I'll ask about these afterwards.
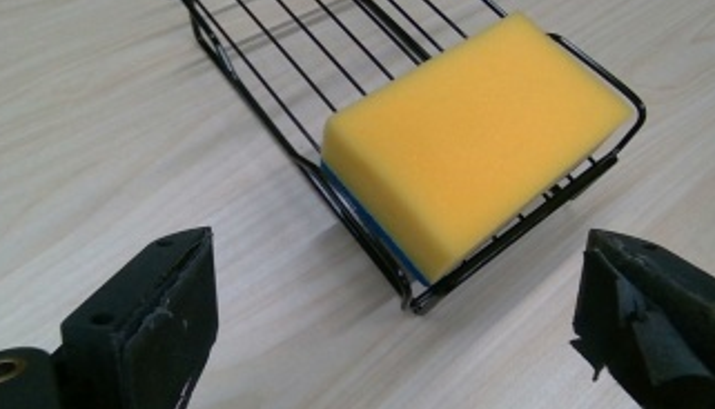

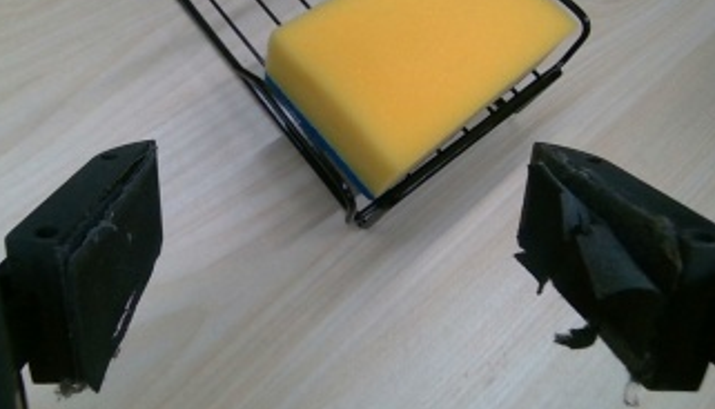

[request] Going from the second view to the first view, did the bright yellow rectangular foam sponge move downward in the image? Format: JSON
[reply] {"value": "yes"}
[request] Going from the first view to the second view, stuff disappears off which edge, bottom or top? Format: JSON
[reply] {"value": "top"}
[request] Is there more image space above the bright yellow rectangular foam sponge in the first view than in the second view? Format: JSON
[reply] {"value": "yes"}
